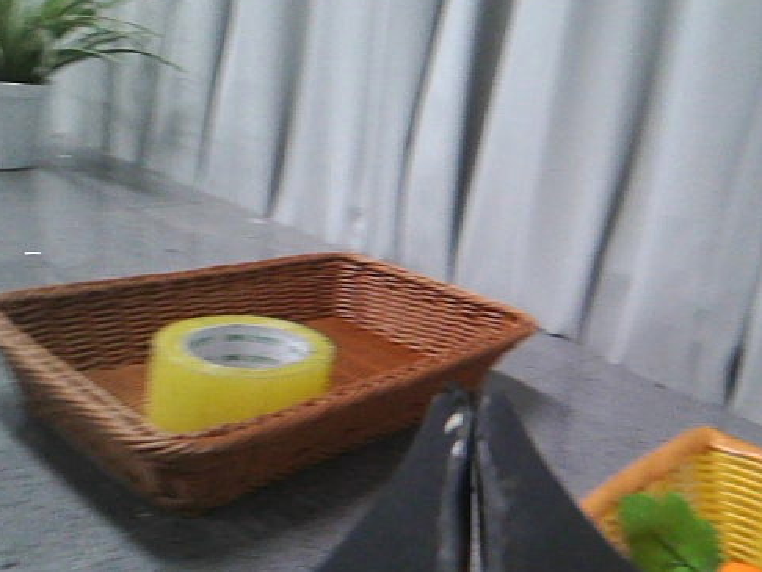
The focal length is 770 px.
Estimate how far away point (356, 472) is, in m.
0.48
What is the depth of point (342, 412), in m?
0.44
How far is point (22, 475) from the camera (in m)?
0.43
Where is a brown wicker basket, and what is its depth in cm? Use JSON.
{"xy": [410, 333], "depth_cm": 67.3}
